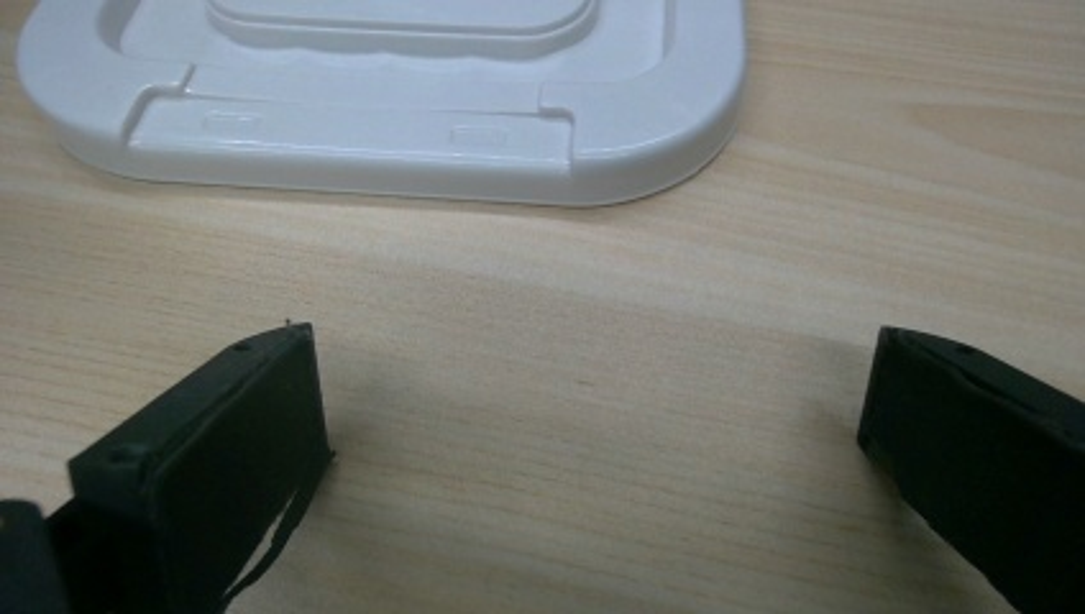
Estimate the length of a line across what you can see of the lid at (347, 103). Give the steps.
Physical size ≈ 15.0 cm
Endpoints: (37, 103), (738, 103)
Size in the image = 738 - 37 = 701 px
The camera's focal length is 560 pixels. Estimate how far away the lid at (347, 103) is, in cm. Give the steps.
Depth = focal length · physical size / size in the image = 560 · 15.0 / 701 = 12.0 cm
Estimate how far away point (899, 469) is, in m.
0.078
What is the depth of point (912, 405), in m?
0.075
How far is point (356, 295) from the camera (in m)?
0.111
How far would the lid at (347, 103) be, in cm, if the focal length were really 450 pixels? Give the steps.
Depth = focal length · physical size / size in the image = 450 · 15.0 / 701 = 9.6 cm
